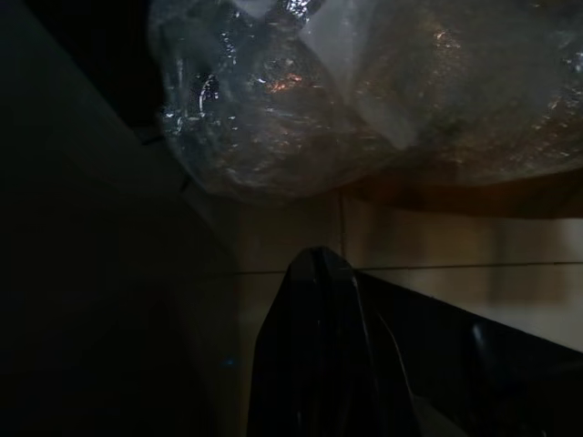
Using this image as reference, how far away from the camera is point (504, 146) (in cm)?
32.9

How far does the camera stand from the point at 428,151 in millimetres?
326

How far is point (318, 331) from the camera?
0.074m

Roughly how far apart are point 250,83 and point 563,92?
0.261m

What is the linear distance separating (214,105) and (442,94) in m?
0.190

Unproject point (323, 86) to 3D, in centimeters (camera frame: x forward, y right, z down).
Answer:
(28.9, 2.4, -10.7)

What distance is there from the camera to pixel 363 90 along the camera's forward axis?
290mm

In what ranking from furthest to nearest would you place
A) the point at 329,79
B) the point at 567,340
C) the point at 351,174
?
the point at 567,340 > the point at 351,174 > the point at 329,79

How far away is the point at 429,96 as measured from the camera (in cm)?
29.3

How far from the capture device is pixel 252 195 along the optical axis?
0.358 meters

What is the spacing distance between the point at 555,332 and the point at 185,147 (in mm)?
666

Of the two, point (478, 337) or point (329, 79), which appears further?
point (478, 337)

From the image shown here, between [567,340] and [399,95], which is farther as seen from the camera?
[567,340]

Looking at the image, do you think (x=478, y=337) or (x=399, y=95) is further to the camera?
(x=478, y=337)

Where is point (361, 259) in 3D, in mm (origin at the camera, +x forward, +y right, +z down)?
(652, 121, 73)

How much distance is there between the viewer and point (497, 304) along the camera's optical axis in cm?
62.7

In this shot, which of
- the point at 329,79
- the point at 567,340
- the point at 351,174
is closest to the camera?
the point at 329,79

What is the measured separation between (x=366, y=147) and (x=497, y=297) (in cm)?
47.8

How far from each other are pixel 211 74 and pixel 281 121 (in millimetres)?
76

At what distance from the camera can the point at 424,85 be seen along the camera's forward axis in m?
0.290

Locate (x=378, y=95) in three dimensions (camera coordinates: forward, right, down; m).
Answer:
(0.292, 0.068, -0.100)

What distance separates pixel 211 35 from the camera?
0.311m

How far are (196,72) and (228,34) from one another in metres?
0.044
